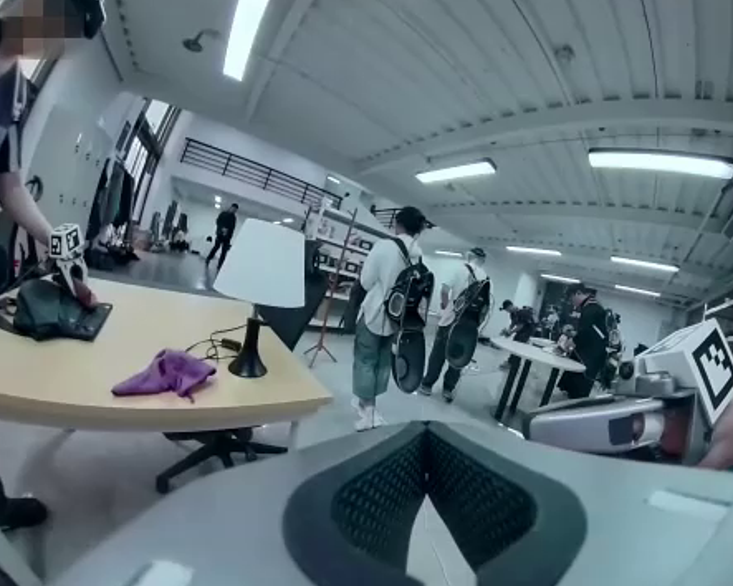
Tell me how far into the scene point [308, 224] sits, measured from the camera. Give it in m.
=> Around 3.91 m.
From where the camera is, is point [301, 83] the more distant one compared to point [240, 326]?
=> yes
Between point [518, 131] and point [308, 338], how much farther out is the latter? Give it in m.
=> Just about 1.66 m.
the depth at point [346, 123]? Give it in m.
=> Close to 2.96 m.
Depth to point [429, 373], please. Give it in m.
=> About 2.49 m.
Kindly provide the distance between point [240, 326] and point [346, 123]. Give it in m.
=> Somewhere around 3.12 m.
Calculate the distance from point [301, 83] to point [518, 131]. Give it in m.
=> About 2.34 m, straight-line.
